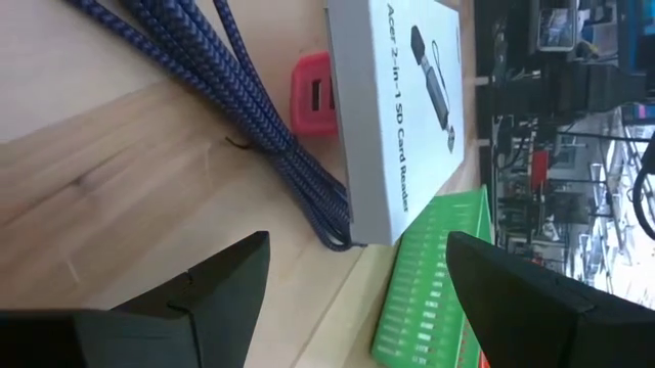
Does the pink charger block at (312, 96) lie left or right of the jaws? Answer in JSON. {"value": "left"}
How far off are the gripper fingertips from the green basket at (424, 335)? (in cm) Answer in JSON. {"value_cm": 13.3}
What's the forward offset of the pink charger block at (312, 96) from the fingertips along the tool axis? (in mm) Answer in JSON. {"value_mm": 40}
